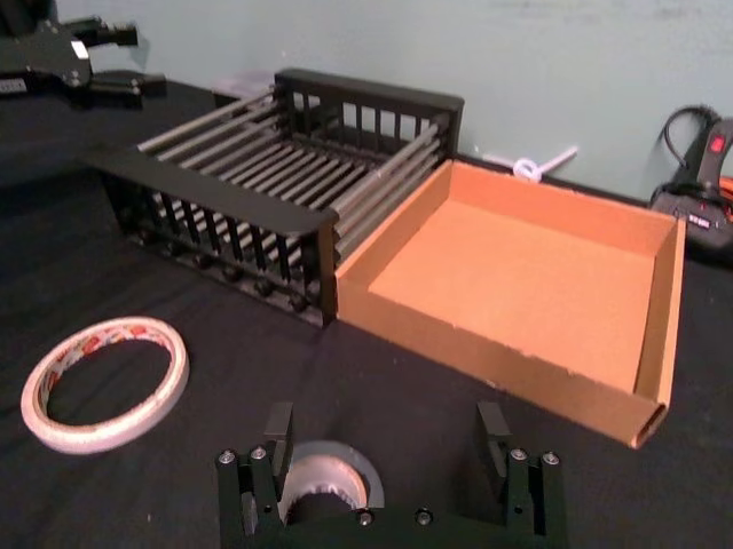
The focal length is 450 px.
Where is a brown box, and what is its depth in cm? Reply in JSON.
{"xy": [535, 288], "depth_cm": 34.7}
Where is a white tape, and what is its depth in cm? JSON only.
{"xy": [85, 439], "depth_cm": 24.2}
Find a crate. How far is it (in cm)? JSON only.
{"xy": [258, 193], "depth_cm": 28.6}
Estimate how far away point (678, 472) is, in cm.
23.4
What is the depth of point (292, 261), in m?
0.350
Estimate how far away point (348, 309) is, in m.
0.311
